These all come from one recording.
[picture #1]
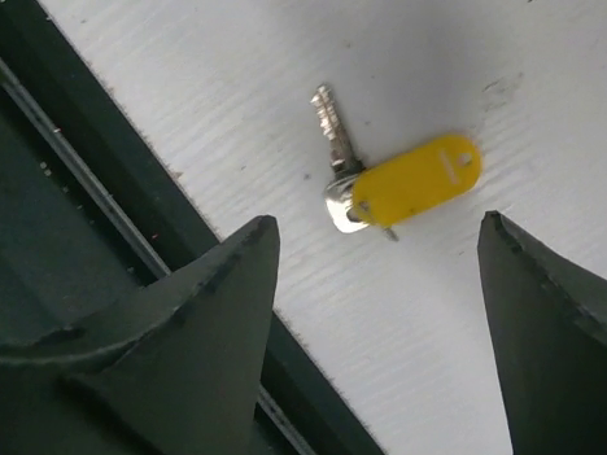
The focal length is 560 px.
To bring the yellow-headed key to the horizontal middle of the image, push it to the left.
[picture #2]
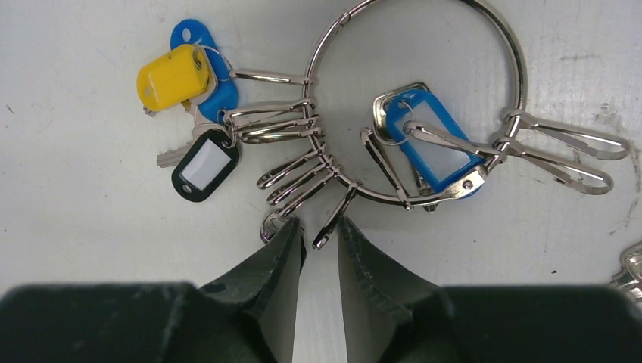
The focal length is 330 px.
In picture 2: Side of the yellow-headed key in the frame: left.
